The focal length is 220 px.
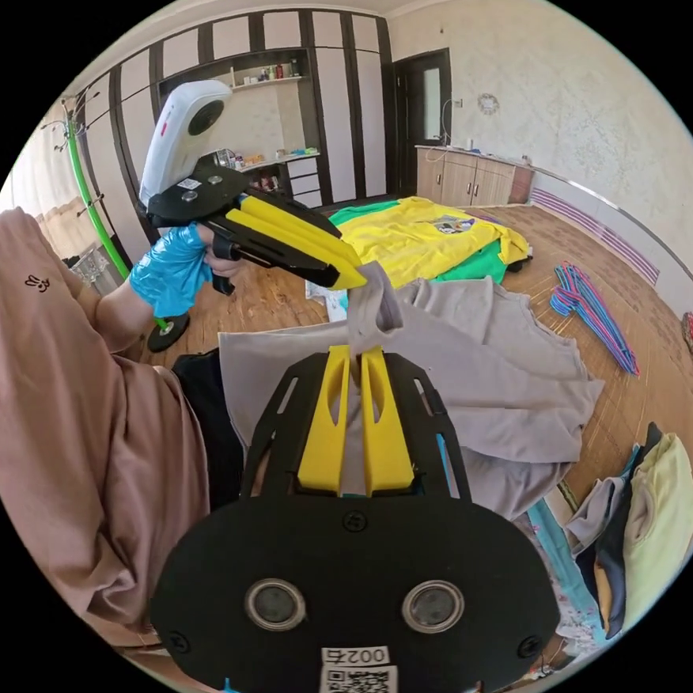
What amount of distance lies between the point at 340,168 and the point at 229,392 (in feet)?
10.933

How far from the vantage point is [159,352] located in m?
1.403

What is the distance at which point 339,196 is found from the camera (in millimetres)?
2794

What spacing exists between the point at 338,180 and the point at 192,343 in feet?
9.137

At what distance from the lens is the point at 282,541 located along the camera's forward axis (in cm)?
3.9

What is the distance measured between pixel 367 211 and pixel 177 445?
110.4 cm

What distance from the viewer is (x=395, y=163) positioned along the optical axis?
2466mm

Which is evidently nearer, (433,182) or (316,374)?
(316,374)

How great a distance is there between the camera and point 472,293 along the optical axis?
0.519m

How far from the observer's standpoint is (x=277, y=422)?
0.075m

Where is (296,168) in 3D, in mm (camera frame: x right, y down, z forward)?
(-674, -2306, 2300)

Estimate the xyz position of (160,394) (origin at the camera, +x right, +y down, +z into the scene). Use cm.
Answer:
(-23.2, 5.8, 21.3)

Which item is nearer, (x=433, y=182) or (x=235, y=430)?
(x=235, y=430)

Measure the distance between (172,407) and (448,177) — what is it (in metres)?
3.040

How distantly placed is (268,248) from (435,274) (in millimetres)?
580

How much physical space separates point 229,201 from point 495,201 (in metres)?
2.706

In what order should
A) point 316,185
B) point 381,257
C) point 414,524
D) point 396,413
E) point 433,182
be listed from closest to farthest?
1. point 414,524
2. point 396,413
3. point 381,257
4. point 433,182
5. point 316,185

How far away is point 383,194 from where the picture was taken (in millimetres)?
2989

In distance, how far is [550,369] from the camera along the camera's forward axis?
1.275ft

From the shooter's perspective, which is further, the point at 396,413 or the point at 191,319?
the point at 191,319

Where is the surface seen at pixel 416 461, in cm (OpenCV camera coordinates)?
(2.2, 3.7, 6.2)

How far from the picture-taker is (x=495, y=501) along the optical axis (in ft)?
0.821

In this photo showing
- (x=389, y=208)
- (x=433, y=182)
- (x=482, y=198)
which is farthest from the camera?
(x=433, y=182)
